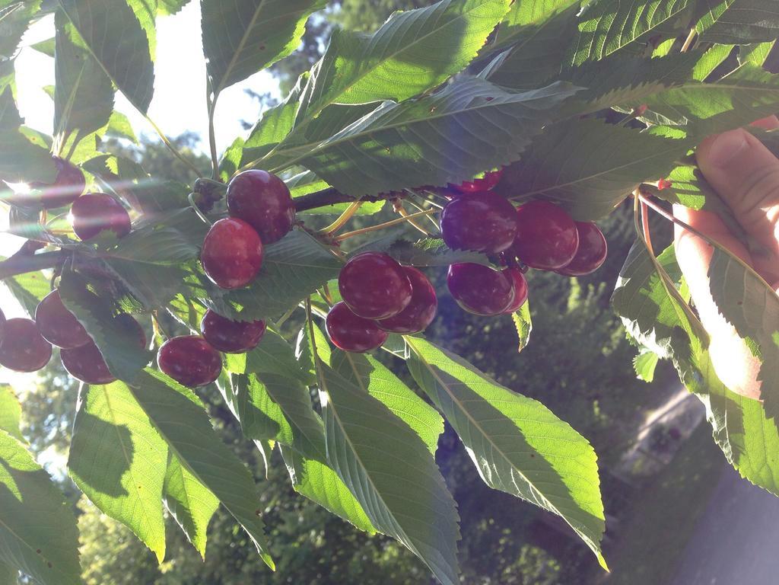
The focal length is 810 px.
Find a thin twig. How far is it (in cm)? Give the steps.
Location: (383, 225)
Opposite edges: (335, 239), (436, 209)
Size in the image = sqrt((436 - 335)**2 + (239 - 209)**2) = 105 px
Actual size ~ 4.1 cm
Depth = focal length * actual size / size in the image = 810 * 4.1 / 105 = 31.6 cm
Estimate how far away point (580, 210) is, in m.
0.283
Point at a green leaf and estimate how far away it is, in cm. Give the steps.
Location: (432, 139)
Opposite edges: (287, 162), (573, 92)
Size in the image = sqrt((573 - 287)**2 + (162 - 92)**2) = 294 px
Actual size ~ 9.7 cm
Depth = focal length * actual size / size in the image = 810 * 9.7 / 294 = 26.7 cm
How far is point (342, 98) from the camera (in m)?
0.307
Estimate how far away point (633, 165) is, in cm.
26.4
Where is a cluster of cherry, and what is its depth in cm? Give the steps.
Location: (231, 271)
Opposite edges: (189, 385), (270, 173)
Size in the image = sqrt((270 - 189)**2 + (385 - 173)**2) = 227 px
Actual size ~ 8.0 cm
Depth = focal length * actual size / size in the image = 810 * 8.0 / 227 = 28.5 cm
